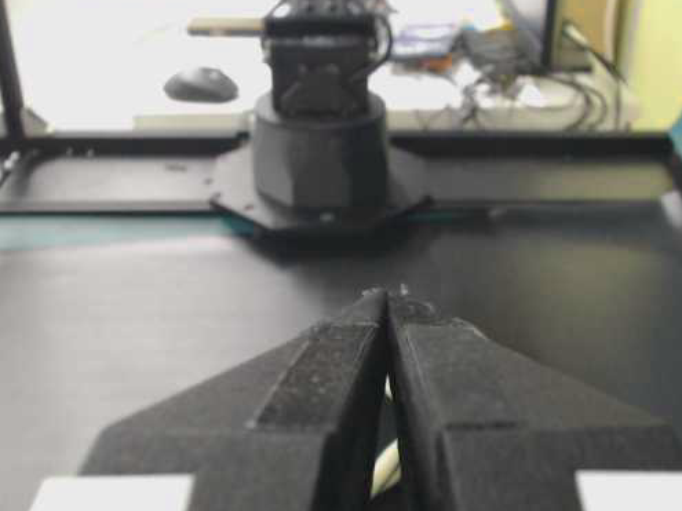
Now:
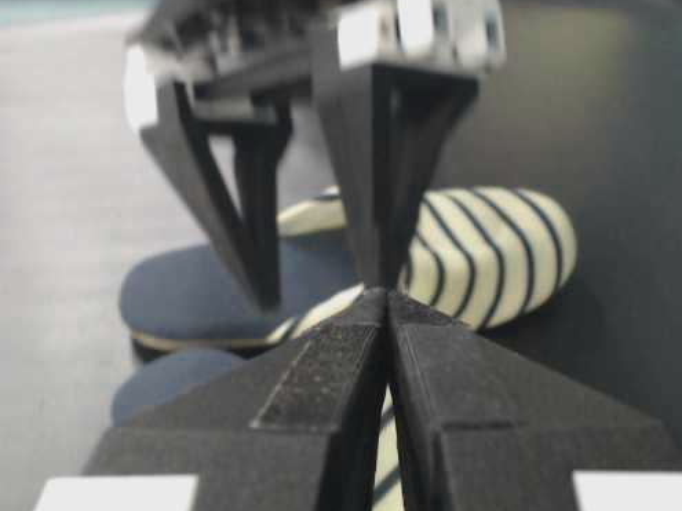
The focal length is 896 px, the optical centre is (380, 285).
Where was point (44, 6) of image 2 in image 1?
[109, 229]
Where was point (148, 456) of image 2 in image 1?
on the gripper
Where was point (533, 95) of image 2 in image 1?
[571, 330]
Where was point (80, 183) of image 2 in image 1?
[131, 406]
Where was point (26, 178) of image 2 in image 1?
[80, 399]
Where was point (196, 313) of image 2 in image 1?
out of view
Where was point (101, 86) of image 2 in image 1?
[157, 308]
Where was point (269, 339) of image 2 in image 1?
out of view
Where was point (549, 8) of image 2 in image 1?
[584, 244]
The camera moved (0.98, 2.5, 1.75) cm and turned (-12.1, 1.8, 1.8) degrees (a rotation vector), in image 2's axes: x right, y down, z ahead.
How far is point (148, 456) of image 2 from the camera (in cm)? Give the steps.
In image 1: it moves with the camera, so can't triangulate
Depth: about 7.4 cm
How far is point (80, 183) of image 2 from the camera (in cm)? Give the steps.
In image 1: (131, 406)
Lens distortion: small
Corrected for the turn = (131, 406) rotated by (12.1, -1.8, -1.8) degrees = (103, 224)
Disparity in y = 224 - 183 = 41 px
Pixels from centre = 224 - 285 = -61 px
Depth = (focal length * move down - pixels from centre * move ahead) / disparity = (896 * 2.5 - (-61) * 1.75) / 41 = (2240 - (-106.75)) / 41 = 2346.75 / 41 = 57.2 cm
